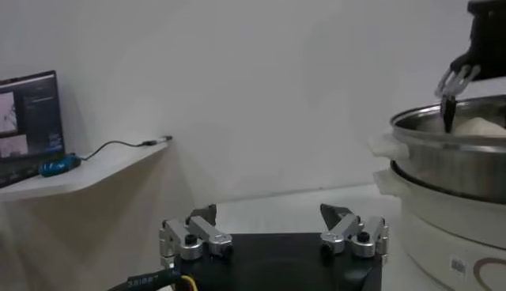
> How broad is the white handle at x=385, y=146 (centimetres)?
Around 5.8 cm
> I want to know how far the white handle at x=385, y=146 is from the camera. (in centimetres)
Around 36.9 cm
